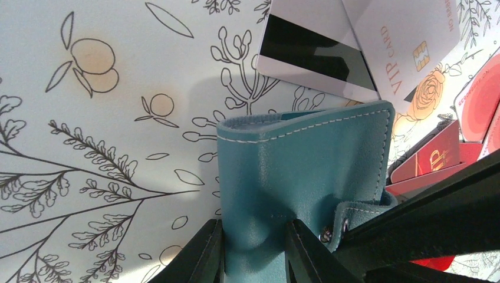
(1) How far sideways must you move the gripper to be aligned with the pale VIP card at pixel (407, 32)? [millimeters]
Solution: Just about 63 millimeters to the right.
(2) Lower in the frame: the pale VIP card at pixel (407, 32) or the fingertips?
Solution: In the frame, the fingertips appear lower than the pale VIP card at pixel (407, 32).
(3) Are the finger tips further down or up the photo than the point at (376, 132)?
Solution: In the photo, the finger tips appear further down.
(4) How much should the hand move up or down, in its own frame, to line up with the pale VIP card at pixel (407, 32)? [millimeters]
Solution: Move 68 millimeters up.
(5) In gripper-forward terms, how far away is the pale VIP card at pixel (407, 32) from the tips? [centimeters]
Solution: 4.5 centimeters along the approach axis.
